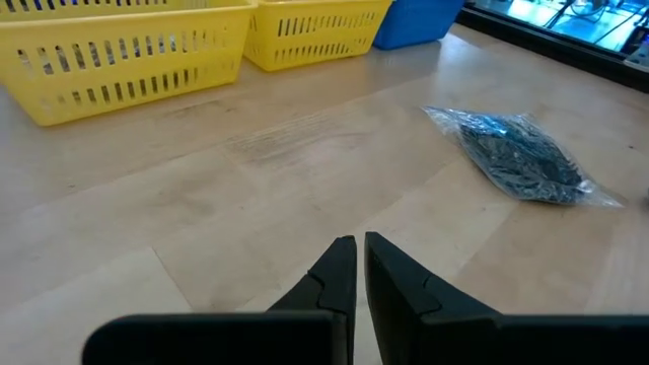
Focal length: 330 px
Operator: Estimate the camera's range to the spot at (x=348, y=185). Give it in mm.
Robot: Roughly 185 mm from the viewpoint.
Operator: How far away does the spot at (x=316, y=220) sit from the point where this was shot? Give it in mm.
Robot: That's 163 mm.
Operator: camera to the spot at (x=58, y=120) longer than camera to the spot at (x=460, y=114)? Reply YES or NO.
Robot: NO
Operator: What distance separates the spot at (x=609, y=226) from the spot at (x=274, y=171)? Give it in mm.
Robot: Just about 198 mm.
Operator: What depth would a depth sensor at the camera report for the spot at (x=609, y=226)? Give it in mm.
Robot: Estimated at 190 mm.
